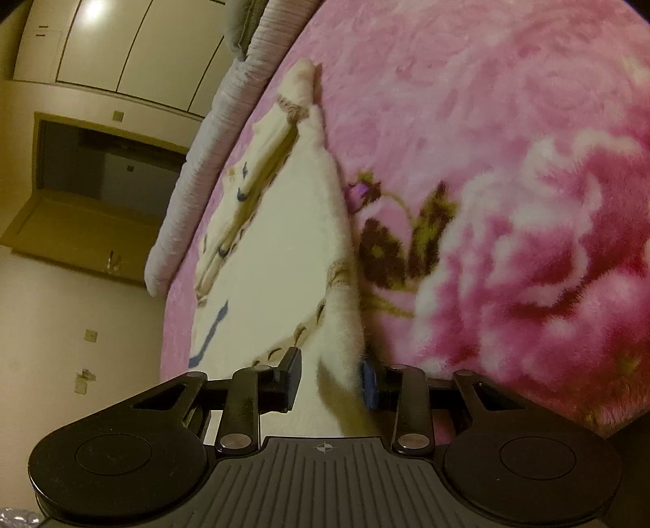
Prompt: What depth does the camera see the point at 76,389 at?
Response: 141.7 cm

Prompt: how far away is the point at 445,102 from the point at 450,208
Response: 6.8 cm

Prompt: Ranking the point at 345,350 and the point at 281,373 by distance from the camera, which comes out farther?
Response: The point at 345,350

Prompt: Please compute the straight-line distance between the point at 76,389 and the point at 281,373.
Response: 210.3 cm

Prompt: The point at 452,179 — depth?
Response: 12.4 cm

